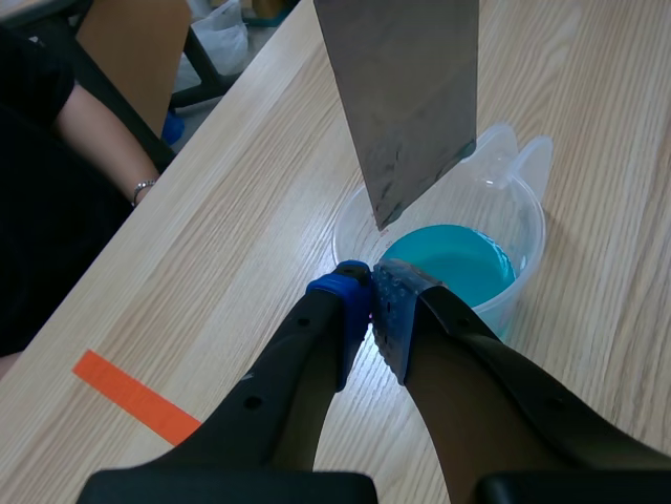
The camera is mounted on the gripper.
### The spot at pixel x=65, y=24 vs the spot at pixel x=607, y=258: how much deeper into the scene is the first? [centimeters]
62.4 centimetres, approximately.

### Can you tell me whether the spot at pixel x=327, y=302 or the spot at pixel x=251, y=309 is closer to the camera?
The spot at pixel x=327, y=302, by the look of it.

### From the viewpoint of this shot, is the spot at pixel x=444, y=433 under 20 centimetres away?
yes

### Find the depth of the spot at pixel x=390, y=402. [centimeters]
Roughly 23.8 centimetres.

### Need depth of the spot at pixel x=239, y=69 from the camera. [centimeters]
I'd estimate 181.6 centimetres.

